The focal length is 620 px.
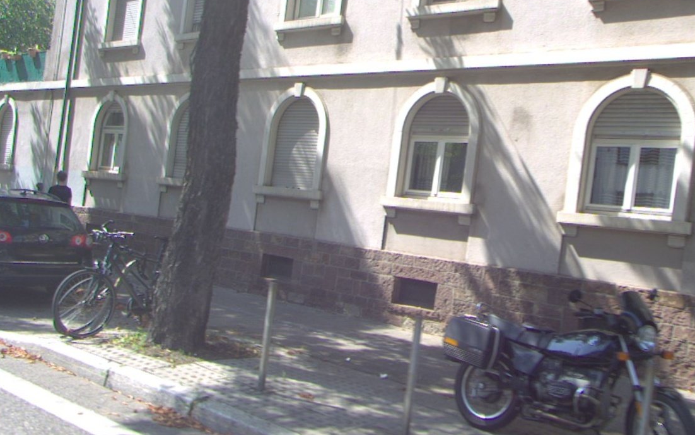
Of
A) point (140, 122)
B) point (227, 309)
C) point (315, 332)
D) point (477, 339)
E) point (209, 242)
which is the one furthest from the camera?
point (140, 122)

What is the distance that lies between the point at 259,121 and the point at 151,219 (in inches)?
143

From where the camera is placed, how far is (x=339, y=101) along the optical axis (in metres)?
11.1

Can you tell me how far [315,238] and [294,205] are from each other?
80 cm

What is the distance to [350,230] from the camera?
34.9 feet

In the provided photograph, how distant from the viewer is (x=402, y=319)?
9.76m

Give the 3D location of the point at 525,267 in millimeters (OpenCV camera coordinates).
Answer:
(2514, 674, 8548)

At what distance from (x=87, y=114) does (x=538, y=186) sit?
12.0 metres

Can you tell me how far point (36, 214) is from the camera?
9256mm

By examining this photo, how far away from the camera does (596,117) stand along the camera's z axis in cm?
822

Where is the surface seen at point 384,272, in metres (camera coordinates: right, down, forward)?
(0.62, 0.85, 10.07)

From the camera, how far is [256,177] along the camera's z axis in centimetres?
1229

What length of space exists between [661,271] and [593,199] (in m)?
1.51

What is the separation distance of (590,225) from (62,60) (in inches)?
574

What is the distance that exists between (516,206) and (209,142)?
178 inches

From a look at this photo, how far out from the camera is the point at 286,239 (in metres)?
11.6

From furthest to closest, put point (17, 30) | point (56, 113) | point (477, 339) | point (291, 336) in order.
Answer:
point (17, 30), point (56, 113), point (291, 336), point (477, 339)

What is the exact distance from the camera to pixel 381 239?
10233 millimetres

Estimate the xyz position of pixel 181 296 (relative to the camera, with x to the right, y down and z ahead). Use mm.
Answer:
(-1601, 745, 6288)

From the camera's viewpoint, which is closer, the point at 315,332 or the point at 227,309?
the point at 315,332

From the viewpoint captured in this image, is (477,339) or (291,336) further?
(291,336)

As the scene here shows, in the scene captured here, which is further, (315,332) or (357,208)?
(357,208)

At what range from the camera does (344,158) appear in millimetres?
10893
